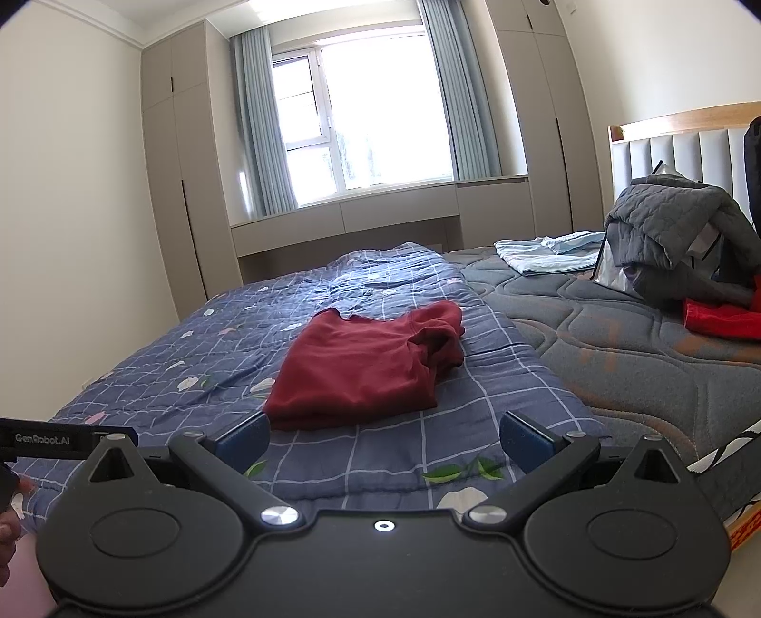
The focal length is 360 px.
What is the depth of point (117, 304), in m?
1.587
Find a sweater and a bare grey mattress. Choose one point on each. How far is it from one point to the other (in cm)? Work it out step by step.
Sweater: at (366, 369), depth ≈ 42.0 cm
Bare grey mattress: at (619, 342), depth ≈ 49.4 cm
Offset in the image plane ≈ 40.5 cm
Depth offset = 49.4 − 42.0 = 7.4 cm
Distance = √(offset in the image plane² + depth offset²) = √(40.5² + 7.4²) = 41.2 cm
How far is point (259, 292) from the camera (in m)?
1.412
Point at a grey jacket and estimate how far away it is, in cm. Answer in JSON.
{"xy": [676, 224], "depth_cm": 49.9}
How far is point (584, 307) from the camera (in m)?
0.687
